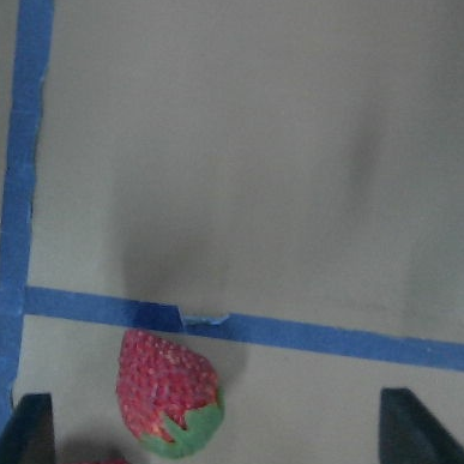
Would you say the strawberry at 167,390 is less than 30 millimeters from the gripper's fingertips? Yes.
